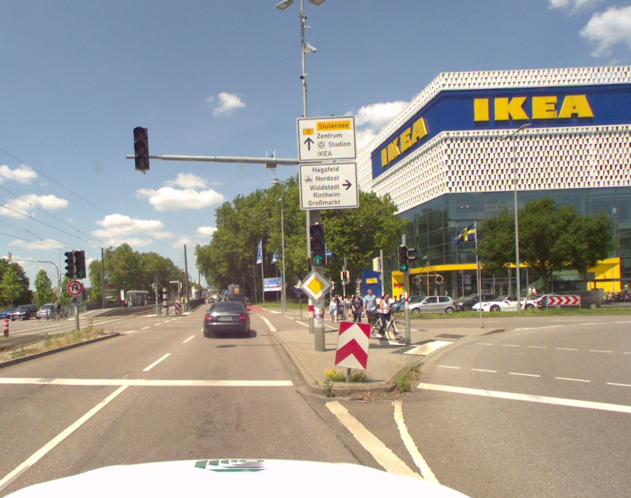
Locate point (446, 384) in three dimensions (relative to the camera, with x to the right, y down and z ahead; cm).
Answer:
(220, 239, 803)

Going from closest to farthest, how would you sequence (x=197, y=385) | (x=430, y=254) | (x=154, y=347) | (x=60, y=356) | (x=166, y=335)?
1. (x=197, y=385)
2. (x=60, y=356)
3. (x=154, y=347)
4. (x=166, y=335)
5. (x=430, y=254)

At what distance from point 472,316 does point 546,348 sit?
53.5ft

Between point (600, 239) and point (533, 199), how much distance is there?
699 cm

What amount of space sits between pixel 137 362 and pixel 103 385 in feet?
9.54

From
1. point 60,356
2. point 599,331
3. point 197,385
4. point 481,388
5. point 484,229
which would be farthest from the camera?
point 484,229

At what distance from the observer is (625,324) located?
82.9ft

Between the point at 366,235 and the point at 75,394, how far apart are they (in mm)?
48657

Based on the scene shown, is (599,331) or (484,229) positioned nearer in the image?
(599,331)

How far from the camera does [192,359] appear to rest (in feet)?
33.4

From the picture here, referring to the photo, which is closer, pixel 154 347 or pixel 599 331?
pixel 154 347

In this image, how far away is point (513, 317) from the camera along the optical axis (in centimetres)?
2968

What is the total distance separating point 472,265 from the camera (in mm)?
66655

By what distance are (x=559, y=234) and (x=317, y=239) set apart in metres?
24.7

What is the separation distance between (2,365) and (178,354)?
4406 mm

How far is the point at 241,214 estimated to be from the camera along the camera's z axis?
74902mm

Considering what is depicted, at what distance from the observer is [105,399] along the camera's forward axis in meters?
5.82

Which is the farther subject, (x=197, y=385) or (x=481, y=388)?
(x=481, y=388)

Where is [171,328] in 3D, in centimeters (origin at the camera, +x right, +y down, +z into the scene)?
(-771, 409, 2129)

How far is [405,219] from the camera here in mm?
58140

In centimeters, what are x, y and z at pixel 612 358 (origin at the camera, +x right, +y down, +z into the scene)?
(711, 277, 1226)

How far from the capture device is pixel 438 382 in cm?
811

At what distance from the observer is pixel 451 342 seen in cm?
1563
